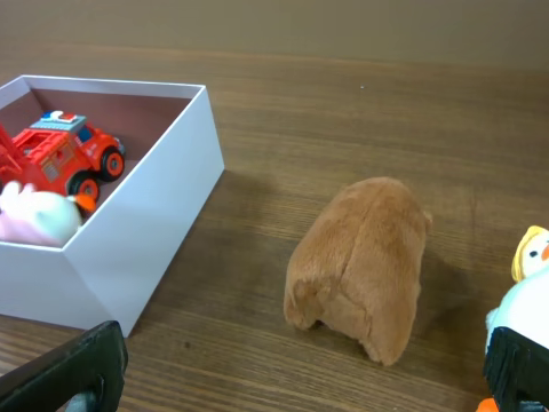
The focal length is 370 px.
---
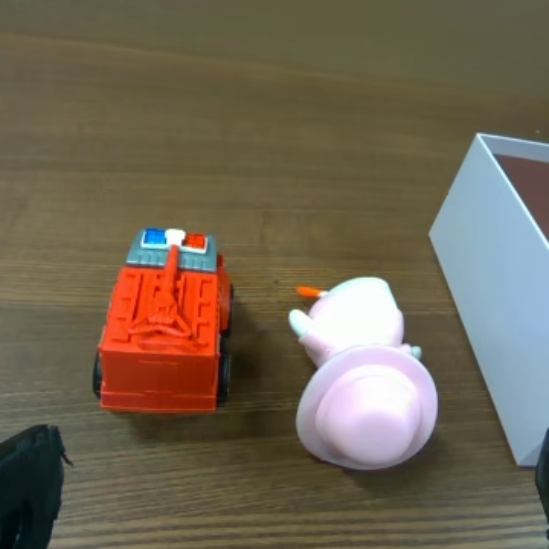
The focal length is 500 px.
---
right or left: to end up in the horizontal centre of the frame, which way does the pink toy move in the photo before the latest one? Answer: right
